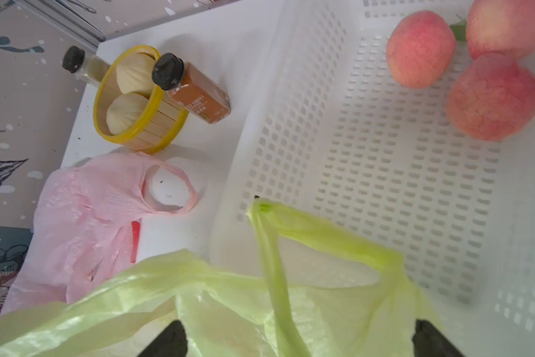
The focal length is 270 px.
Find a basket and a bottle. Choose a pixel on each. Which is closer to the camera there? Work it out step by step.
Basket: at (158, 123), depth ≈ 43.7 cm
Bottle: at (191, 90), depth ≈ 36.4 cm
Comparison: 36.4 < 43.7
Closer to the camera: bottle
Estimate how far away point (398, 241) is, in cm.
27.8
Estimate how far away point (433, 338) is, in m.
0.086
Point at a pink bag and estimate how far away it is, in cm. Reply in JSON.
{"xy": [90, 203], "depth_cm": 50.8}
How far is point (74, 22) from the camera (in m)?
0.659
